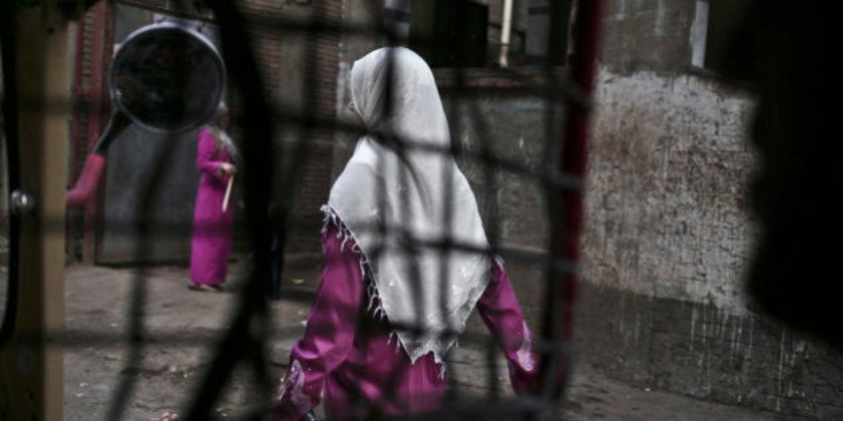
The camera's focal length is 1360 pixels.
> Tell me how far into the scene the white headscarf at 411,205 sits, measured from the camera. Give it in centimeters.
348.7 centimeters
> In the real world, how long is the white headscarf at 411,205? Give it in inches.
33.5 inches
